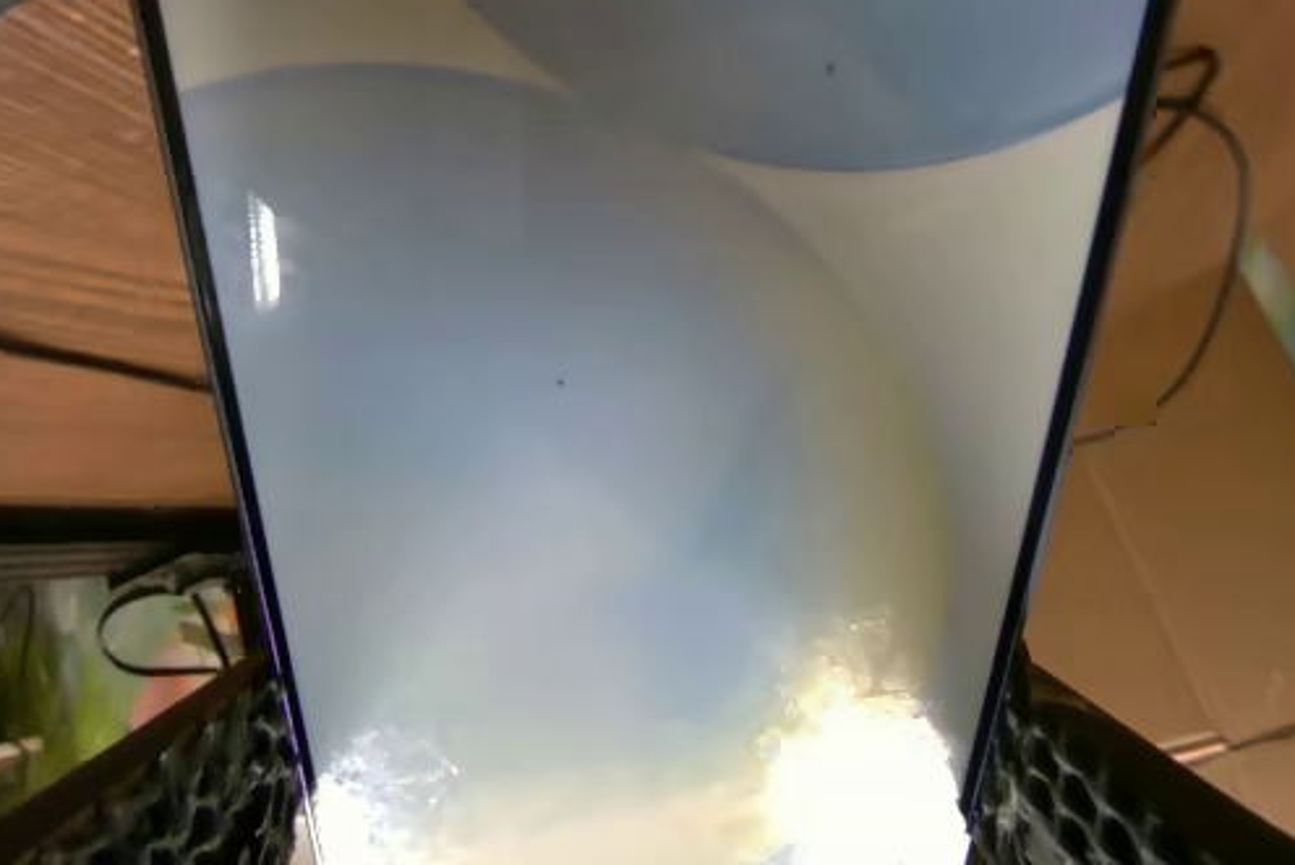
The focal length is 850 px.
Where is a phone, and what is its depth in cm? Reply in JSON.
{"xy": [651, 189], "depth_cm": 6.8}
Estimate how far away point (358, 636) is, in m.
0.083
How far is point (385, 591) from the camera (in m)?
0.081
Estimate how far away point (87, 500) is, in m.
0.413
